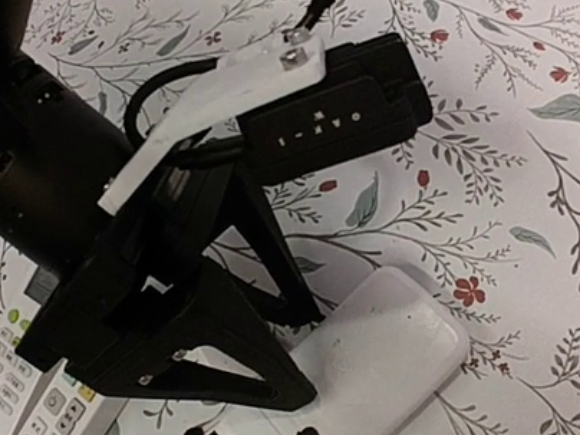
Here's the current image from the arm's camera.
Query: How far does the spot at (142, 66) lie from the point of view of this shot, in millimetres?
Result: 351 mm
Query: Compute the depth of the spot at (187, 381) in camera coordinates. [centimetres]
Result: 16.7 cm
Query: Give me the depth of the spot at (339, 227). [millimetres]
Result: 241 mm
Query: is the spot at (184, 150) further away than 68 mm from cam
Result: Yep
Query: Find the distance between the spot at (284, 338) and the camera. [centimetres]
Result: 22.2 cm
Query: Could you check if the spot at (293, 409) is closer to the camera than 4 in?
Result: Nope
